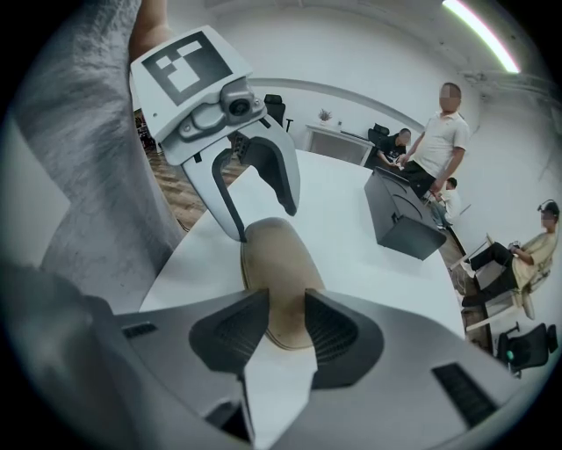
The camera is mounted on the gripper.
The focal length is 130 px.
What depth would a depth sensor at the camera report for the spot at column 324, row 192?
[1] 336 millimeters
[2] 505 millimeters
[1]
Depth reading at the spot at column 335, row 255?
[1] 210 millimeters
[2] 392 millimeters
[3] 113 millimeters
[1]
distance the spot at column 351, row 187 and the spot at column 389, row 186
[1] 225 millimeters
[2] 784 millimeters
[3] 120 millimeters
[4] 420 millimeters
[3]
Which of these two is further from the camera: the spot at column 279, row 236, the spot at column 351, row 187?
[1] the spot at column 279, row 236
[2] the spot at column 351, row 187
[2]
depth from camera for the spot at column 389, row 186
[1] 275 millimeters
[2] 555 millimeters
[1]
